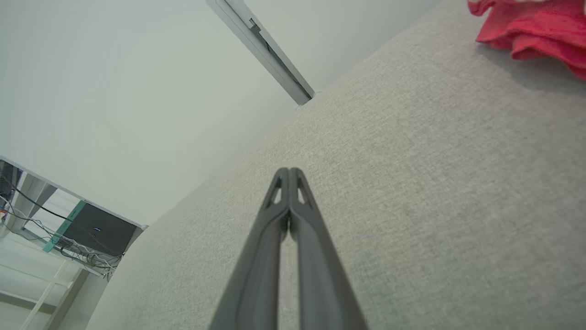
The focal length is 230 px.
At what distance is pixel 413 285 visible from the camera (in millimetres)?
125

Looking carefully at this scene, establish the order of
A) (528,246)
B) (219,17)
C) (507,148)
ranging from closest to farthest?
(528,246) → (507,148) → (219,17)

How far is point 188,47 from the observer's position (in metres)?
0.586

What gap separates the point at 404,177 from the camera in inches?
6.61

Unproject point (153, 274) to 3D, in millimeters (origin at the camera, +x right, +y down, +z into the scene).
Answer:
(-227, 183, 362)

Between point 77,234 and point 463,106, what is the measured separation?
219.3 cm

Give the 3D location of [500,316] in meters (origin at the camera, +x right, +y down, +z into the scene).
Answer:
(0.096, 0.071, 0.097)

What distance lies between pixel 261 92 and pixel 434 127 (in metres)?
0.563

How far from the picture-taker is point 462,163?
0.147m

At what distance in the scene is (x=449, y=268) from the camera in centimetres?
11.9

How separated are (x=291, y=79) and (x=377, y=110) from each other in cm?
46.8

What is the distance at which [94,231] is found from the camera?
160.0 cm

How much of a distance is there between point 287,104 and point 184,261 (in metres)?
0.516

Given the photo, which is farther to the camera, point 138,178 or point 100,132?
point 138,178

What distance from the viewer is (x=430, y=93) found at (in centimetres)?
20.2

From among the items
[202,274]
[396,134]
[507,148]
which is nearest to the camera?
[507,148]

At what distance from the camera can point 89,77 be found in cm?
62.6

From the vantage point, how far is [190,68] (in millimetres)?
620

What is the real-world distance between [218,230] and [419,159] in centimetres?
25.4

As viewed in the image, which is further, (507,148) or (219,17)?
(219,17)

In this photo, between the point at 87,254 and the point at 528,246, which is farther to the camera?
the point at 87,254

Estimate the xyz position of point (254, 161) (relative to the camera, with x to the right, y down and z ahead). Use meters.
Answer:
(-0.060, -0.003, 0.362)

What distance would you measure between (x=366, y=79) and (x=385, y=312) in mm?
263
